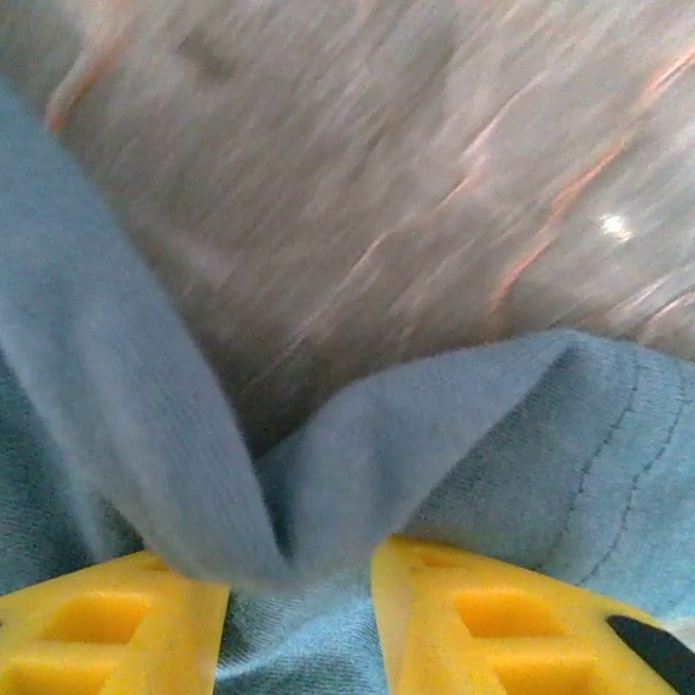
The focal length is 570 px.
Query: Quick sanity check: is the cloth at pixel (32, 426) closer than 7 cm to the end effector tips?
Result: yep
